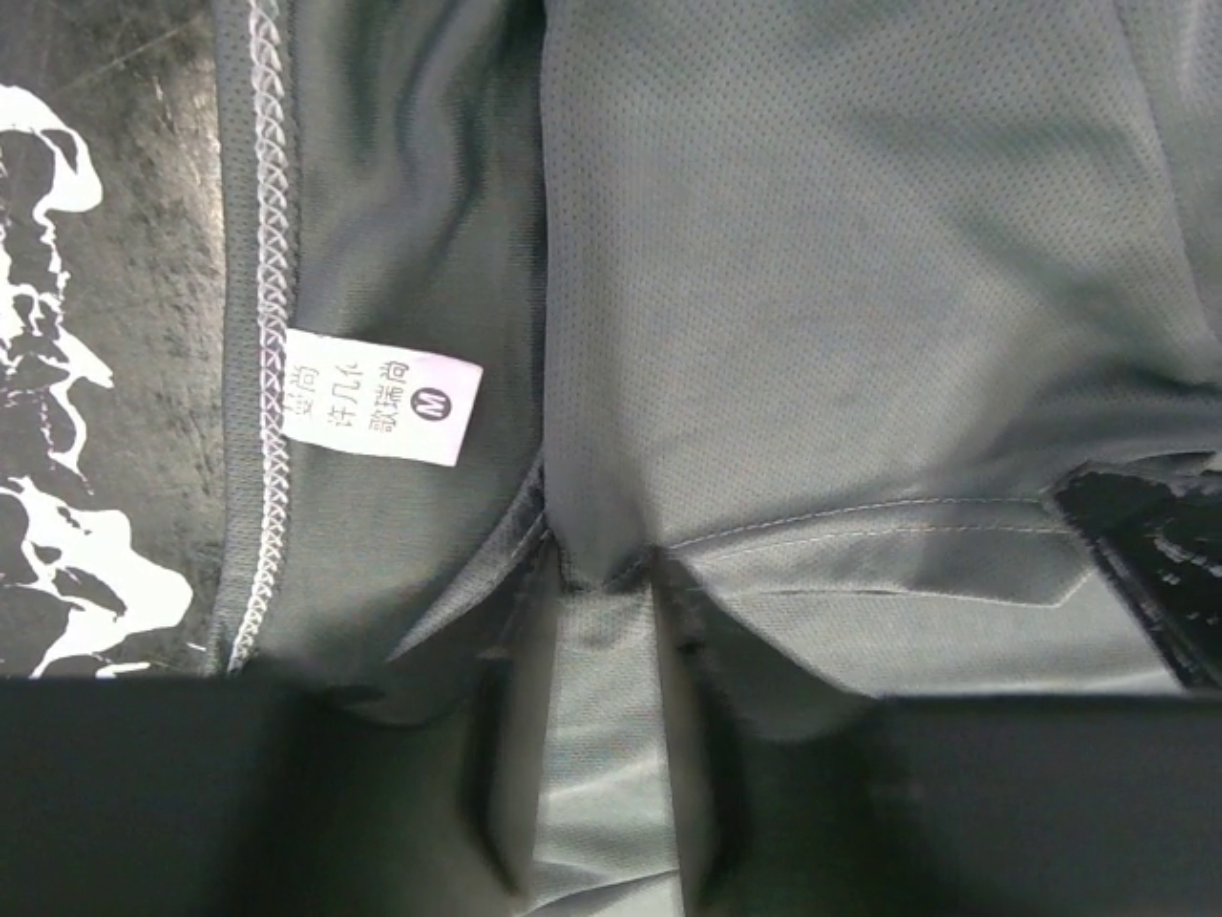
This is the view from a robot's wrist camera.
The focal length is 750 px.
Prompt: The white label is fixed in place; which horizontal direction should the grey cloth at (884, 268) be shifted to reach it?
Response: left

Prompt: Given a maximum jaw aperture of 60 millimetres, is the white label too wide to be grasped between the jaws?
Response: no

